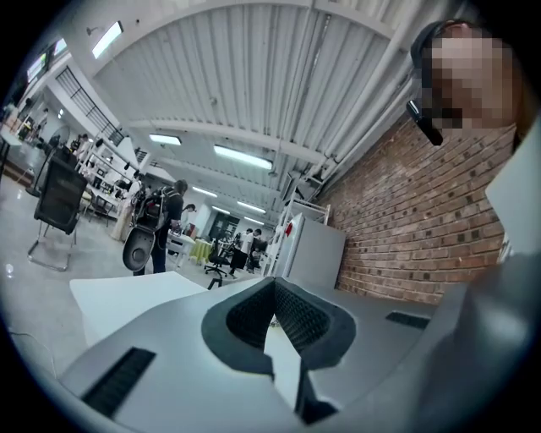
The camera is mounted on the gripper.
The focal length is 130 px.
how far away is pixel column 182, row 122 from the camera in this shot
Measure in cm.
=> 201.8 centimeters
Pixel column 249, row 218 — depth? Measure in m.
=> 4.419 meters
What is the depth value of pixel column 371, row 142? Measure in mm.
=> 1241 millimeters
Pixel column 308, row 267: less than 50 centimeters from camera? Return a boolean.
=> False
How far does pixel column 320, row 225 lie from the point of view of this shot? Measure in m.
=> 1.220 meters
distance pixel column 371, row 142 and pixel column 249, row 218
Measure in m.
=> 3.921 meters
